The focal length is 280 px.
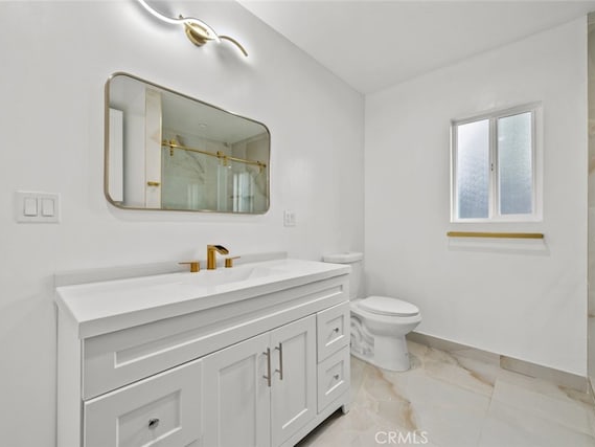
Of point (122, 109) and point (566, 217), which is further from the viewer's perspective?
point (566, 217)

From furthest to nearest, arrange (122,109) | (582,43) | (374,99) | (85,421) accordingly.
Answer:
1. (374,99)
2. (582,43)
3. (122,109)
4. (85,421)

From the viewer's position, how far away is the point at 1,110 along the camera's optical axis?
99cm

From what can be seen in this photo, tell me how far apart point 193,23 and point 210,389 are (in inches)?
64.4

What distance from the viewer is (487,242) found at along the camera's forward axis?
80.9 inches

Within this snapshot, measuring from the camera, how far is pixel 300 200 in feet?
6.81

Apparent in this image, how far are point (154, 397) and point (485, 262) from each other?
2203mm

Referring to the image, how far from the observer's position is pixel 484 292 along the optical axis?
2.08 metres

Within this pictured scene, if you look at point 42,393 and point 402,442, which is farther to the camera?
point 402,442

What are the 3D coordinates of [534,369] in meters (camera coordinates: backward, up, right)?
(-1.86, -0.98, 1.60)

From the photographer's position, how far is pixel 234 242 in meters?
1.65

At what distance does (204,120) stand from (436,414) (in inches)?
79.0

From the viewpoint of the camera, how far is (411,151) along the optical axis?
2.45 m

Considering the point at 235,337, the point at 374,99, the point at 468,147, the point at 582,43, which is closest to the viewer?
the point at 235,337

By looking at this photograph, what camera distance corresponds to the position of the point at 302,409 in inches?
50.3

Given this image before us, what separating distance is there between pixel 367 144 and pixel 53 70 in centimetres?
229

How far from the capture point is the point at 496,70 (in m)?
2.04

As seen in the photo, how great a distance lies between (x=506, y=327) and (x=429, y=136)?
5.13ft

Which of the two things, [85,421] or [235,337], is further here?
[235,337]

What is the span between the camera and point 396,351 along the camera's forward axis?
1.97 meters

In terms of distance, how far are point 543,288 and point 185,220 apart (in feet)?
7.46

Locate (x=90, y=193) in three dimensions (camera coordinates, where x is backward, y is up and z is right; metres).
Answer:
(-1.16, 0.12, -0.82)

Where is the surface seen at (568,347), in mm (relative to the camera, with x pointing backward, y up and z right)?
(-1753, -786, 1728)
